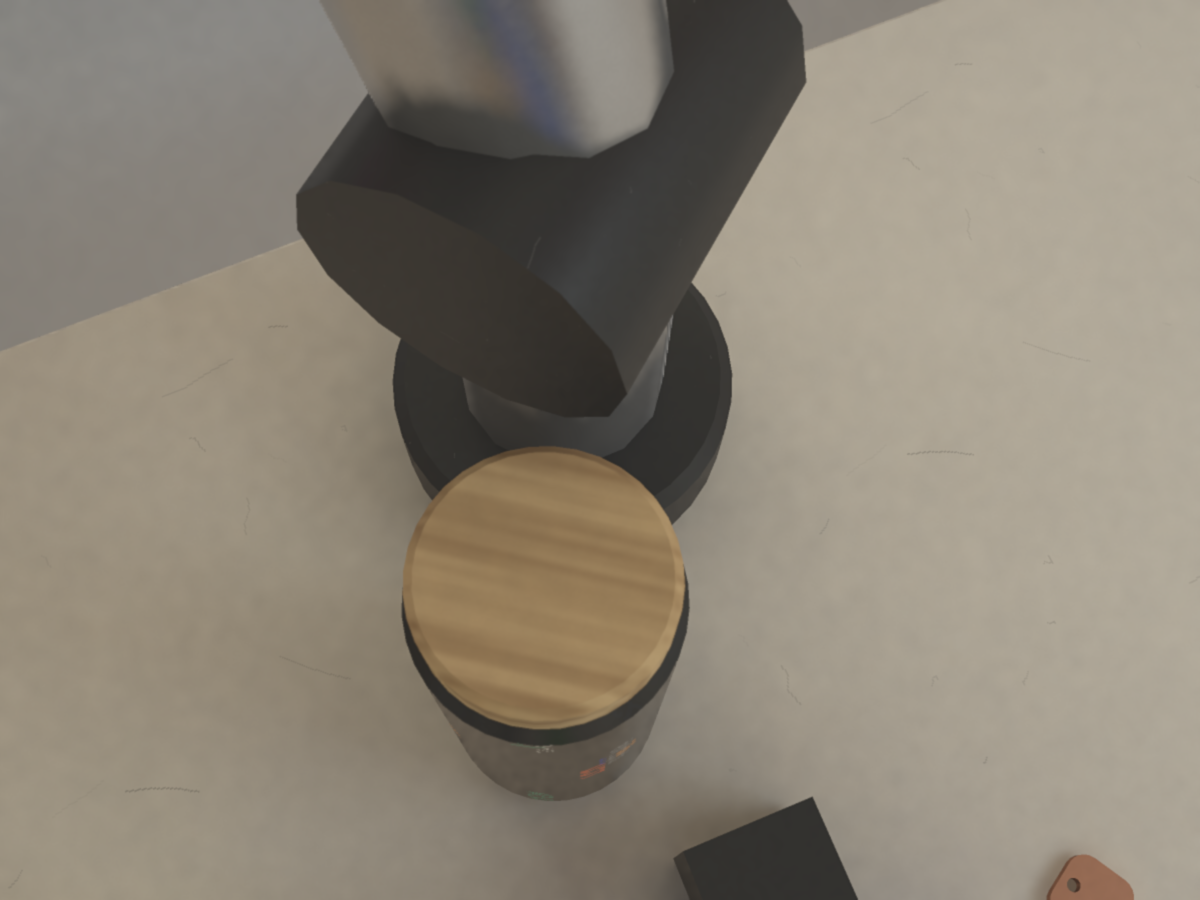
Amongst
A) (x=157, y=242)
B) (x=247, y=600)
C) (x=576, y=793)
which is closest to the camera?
(x=576, y=793)

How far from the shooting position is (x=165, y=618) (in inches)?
16.08

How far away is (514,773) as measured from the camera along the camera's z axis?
0.33 meters

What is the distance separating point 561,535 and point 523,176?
0.233ft

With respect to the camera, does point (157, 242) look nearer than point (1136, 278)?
No

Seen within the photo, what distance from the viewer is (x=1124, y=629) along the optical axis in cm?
41.3

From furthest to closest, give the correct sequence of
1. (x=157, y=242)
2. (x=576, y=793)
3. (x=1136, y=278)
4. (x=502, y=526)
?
(x=157, y=242), (x=1136, y=278), (x=576, y=793), (x=502, y=526)

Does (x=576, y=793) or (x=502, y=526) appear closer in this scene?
(x=502, y=526)

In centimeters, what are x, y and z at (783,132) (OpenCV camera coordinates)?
(6.5, -11.3, 47.2)

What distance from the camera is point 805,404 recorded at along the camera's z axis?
436 mm

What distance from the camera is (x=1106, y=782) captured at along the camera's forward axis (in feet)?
1.30

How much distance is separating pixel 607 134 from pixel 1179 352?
0.911ft

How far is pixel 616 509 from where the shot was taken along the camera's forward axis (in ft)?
0.88

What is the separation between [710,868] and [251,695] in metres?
0.15

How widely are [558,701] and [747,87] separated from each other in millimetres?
129

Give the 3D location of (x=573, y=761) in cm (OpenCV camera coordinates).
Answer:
(-0.6, 7.1, 30.1)

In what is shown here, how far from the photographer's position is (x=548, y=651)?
0.844ft

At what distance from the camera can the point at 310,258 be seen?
45.1 centimetres

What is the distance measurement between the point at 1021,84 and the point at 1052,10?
36mm

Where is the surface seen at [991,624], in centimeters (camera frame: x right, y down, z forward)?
(12.1, 5.4, 41.2)

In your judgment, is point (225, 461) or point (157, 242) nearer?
point (225, 461)

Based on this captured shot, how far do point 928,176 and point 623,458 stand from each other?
16.4 centimetres

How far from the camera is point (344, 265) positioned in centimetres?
28.6
